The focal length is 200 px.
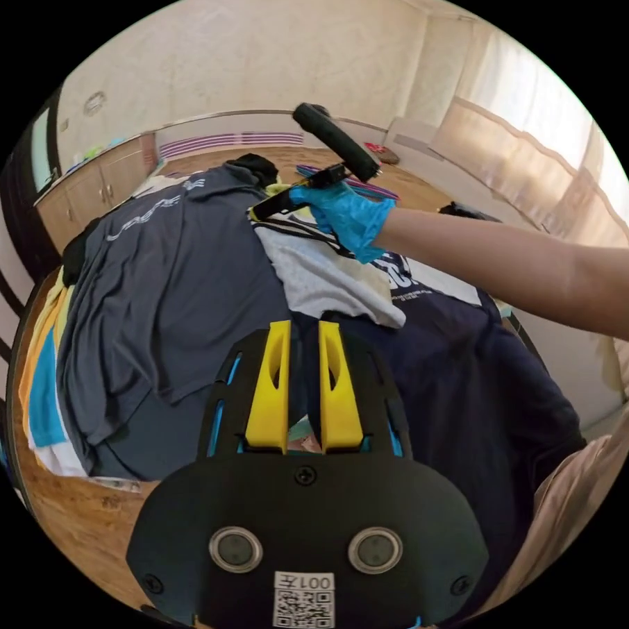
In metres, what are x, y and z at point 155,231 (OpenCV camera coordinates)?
(-0.266, -0.143, 0.249)

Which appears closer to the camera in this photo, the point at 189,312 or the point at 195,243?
the point at 189,312

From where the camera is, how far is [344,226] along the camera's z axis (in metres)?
0.224

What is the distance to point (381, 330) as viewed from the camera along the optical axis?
24.2 centimetres

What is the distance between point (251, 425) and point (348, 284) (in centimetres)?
20.1

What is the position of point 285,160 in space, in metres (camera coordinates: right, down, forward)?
(-0.156, -0.840, 0.875)

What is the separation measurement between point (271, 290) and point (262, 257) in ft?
0.184

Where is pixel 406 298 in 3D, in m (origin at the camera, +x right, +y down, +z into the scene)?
(0.150, -0.028, 0.299)

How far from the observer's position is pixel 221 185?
1.046 ft

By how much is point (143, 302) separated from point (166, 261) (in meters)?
0.070

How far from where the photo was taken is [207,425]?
0.197 ft

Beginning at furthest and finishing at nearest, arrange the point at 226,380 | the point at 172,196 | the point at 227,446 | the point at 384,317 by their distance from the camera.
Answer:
the point at 172,196 → the point at 384,317 → the point at 226,380 → the point at 227,446

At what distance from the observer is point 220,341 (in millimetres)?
192

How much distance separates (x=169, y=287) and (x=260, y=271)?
0.116m

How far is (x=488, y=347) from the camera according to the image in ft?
0.846

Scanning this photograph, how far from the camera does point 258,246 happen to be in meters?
0.268

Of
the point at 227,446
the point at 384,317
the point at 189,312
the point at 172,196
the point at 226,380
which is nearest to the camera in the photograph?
the point at 227,446

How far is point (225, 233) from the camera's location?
266 millimetres

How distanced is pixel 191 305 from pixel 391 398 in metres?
0.214

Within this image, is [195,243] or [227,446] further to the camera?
[195,243]

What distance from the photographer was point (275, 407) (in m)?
0.069

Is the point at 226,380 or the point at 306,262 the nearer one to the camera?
the point at 226,380

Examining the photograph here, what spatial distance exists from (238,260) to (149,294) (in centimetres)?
12.1
